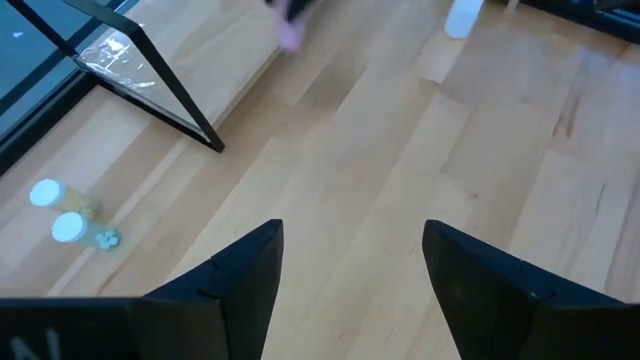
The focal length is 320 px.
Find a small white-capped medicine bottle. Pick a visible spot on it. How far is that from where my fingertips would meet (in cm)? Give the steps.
Where the fingertips would meet: at (353, 239), depth ≈ 11.0 cm
Small white-capped medicine bottle: at (74, 229), depth ≈ 28.2 cm
Forward = object depth - fingertip depth = 28.2 - 11.0 = 17.2 cm
Right of the fingertips ≈ -22.9 cm
Down from the fingertips ≈ 2.2 cm
Total distance = sqrt(forward^2 + right^2 + down^2) = sqrt(17.2^2 + (-22.9)^2 + 2.2^2) = 28.7 cm
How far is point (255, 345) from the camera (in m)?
0.082
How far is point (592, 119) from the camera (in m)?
0.383
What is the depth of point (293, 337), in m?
0.303
